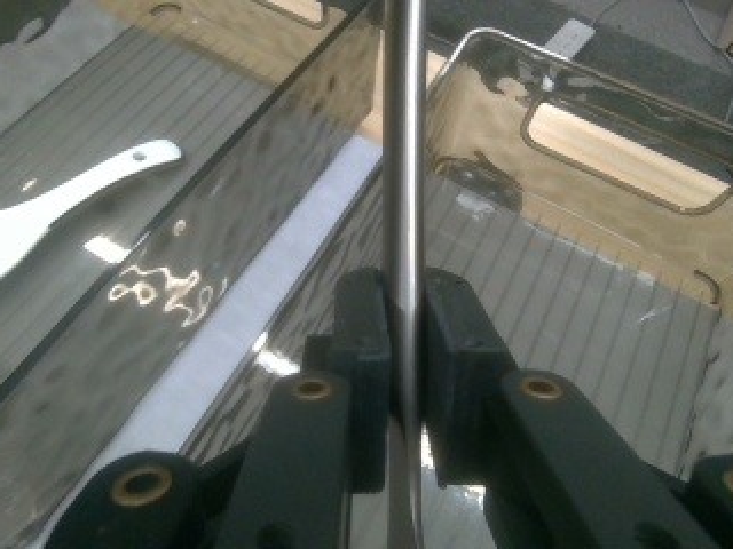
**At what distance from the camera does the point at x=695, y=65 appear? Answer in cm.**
Estimated at 127.6 cm.

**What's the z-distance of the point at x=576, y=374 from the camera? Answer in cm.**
21.3 cm, roughly.

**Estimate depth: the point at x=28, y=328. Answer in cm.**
The camera is 20.4 cm from the point at x=28, y=328.

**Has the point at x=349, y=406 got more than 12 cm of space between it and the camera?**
no

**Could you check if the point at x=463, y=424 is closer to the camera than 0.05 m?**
no

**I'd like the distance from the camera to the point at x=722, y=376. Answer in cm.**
It's about 20.4 cm away.

